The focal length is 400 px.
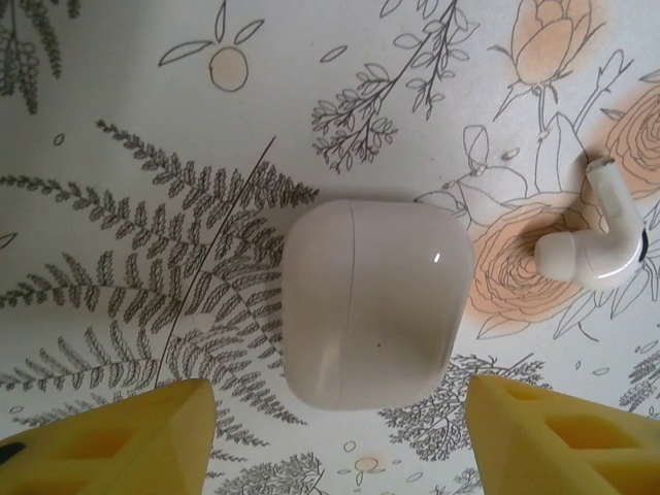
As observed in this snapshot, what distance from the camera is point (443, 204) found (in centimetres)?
9.9

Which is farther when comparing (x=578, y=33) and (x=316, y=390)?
(x=316, y=390)

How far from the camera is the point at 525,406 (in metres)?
0.072

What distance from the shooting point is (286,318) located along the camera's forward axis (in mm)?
104

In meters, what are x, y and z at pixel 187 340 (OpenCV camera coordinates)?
(-0.043, 0.027, 0.118)

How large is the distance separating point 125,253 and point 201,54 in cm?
5.3

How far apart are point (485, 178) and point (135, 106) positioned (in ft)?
0.263

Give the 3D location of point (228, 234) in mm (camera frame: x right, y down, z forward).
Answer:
(-26, -3, 100)

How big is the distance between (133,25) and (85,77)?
1.5cm

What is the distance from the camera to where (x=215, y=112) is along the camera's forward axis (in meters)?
0.085

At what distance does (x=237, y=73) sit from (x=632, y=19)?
80mm

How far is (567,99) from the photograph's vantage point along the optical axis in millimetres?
87

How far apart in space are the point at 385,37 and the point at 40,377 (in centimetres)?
13.7

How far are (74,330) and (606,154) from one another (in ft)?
0.485

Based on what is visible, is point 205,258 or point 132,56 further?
point 205,258

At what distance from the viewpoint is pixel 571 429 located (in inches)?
2.74

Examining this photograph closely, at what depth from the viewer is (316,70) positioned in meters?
0.082

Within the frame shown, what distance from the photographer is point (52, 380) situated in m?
0.123

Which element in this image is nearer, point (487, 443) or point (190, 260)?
point (487, 443)

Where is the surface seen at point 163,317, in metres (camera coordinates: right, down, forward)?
(-0.048, 0.019, 0.113)

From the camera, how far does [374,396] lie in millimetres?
107
